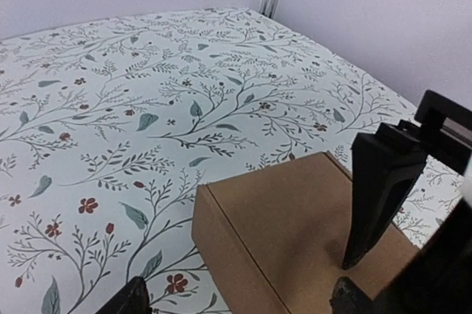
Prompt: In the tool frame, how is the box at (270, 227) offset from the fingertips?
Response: Right by 17 millimetres / down by 28 millimetres / forward by 69 millimetres

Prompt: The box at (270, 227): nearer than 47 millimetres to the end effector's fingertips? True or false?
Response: False

